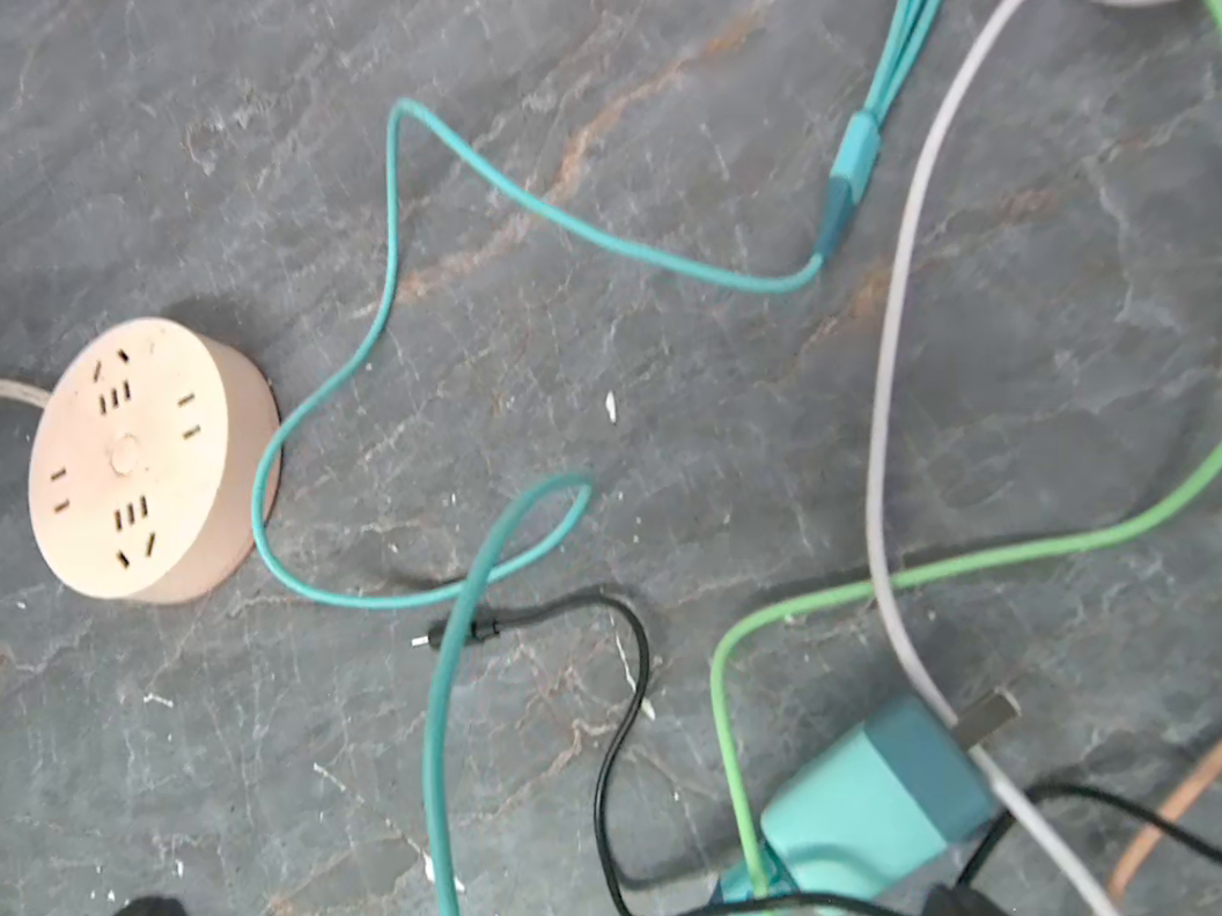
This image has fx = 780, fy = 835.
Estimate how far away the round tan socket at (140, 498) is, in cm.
26.8
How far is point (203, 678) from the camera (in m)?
0.296
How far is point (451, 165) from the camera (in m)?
0.294
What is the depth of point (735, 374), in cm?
24.1
